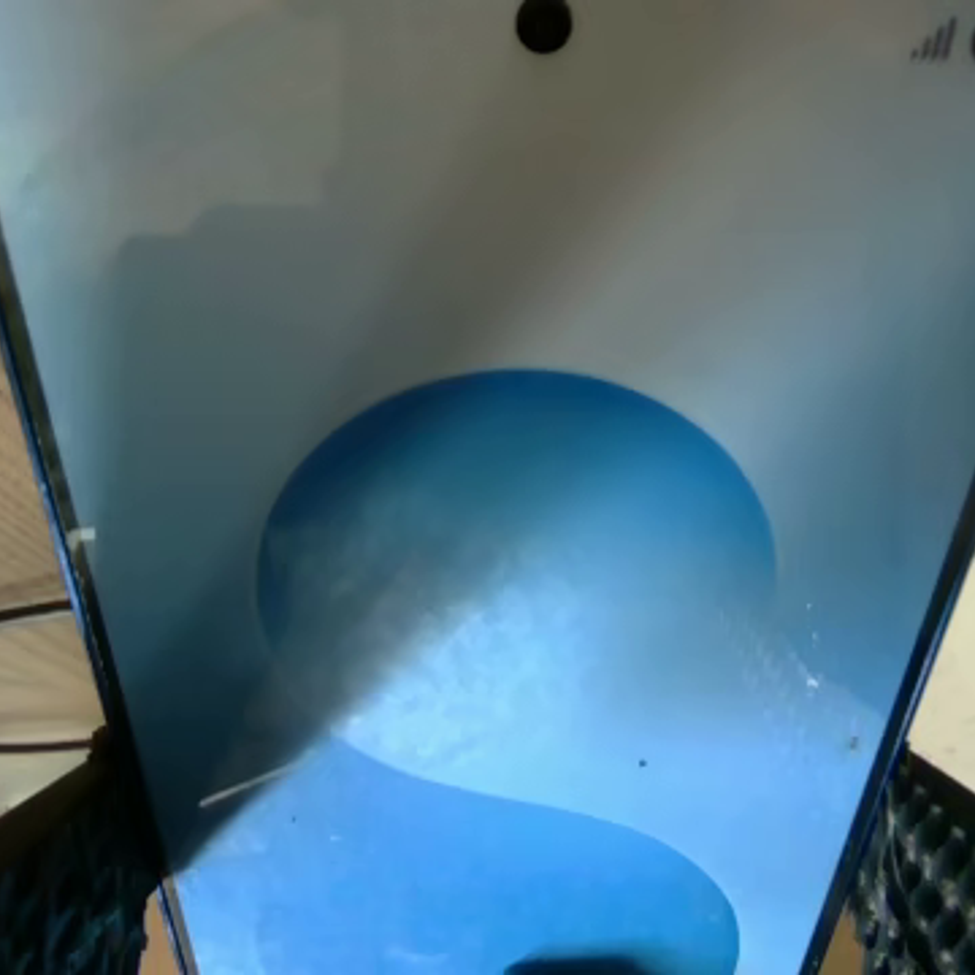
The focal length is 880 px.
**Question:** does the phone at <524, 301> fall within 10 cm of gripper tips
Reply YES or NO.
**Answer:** YES

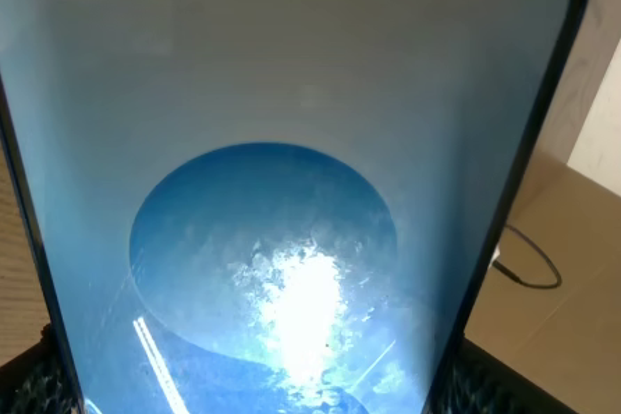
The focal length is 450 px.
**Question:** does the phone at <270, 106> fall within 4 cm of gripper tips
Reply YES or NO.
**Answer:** NO

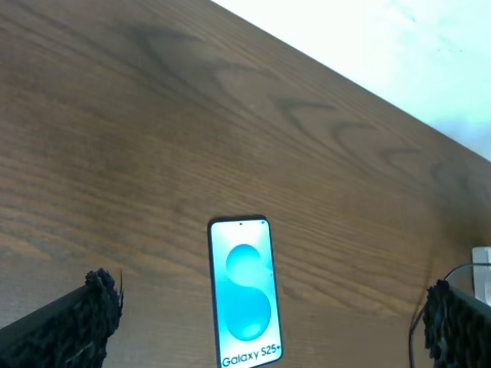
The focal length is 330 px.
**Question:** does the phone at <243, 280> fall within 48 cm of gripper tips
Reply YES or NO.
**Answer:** YES

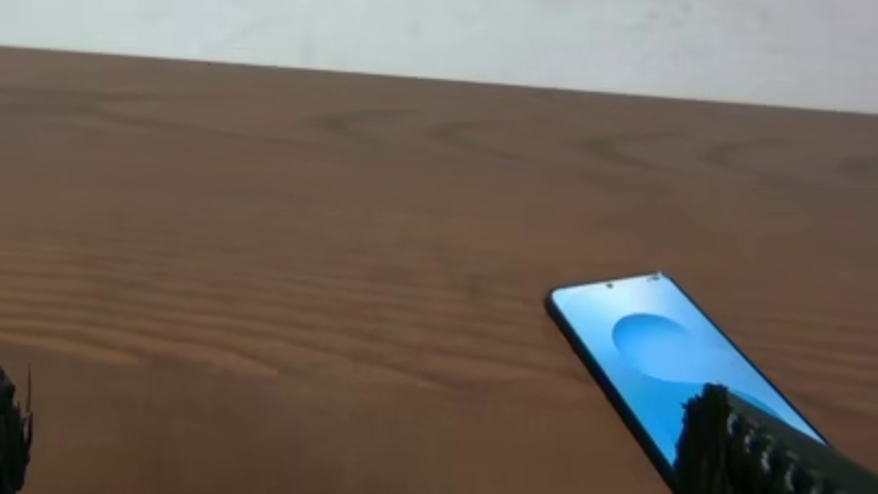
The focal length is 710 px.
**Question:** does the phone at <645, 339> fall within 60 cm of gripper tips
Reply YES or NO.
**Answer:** YES

